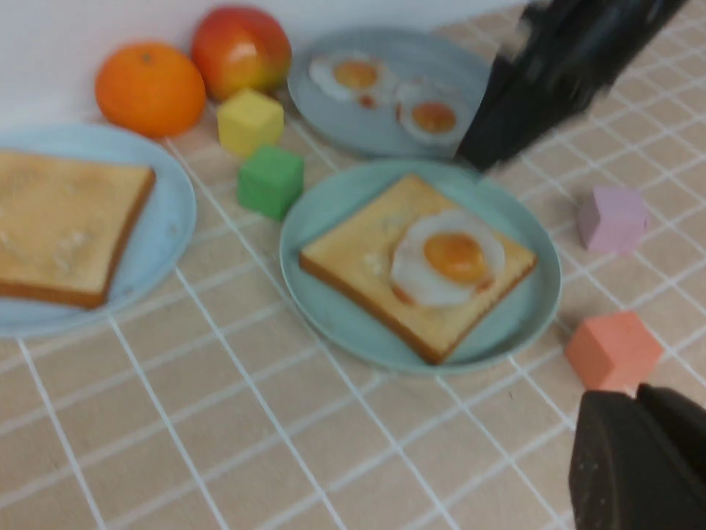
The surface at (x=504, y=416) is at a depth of 395 mm.
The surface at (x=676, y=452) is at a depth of 94 mm.
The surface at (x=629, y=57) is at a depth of 361 mm.
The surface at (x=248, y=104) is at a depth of 505 mm.
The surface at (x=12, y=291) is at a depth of 398 mm.
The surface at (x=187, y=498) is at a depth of 344 mm.
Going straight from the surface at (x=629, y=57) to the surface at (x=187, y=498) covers 332 mm.
